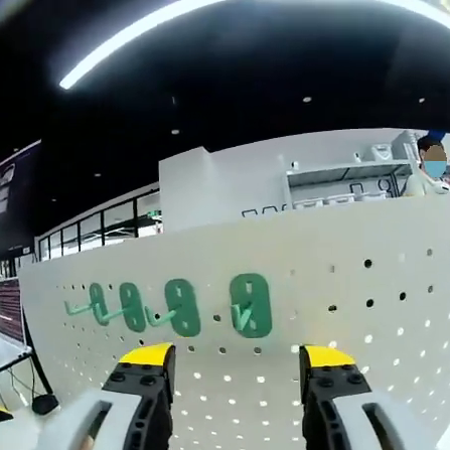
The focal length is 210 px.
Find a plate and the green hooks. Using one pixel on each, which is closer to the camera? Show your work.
Plate: at (384, 311), depth ≈ 11.0 cm
Green hooks: at (251, 304), depth ≈ 13.5 cm
Comparison: 11.0 < 13.5
Answer: plate
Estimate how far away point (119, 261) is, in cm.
16.6
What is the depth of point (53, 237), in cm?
456.0
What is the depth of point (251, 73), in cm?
156.4
